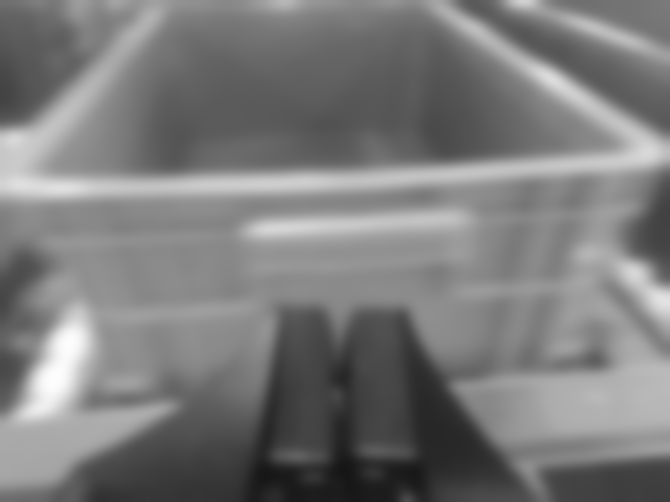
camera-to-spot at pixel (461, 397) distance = 315 millimetres
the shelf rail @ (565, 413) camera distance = 339 millimetres
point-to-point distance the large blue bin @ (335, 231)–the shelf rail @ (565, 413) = 217 millimetres
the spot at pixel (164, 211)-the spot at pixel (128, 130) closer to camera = the spot at pixel (164, 211)
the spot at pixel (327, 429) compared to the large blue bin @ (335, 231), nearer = the spot at pixel (327, 429)
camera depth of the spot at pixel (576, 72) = 515 millimetres
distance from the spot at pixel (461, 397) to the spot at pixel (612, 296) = 207 millimetres
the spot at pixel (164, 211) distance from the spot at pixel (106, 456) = 181 millimetres
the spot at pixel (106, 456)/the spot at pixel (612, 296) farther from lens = the spot at pixel (612, 296)
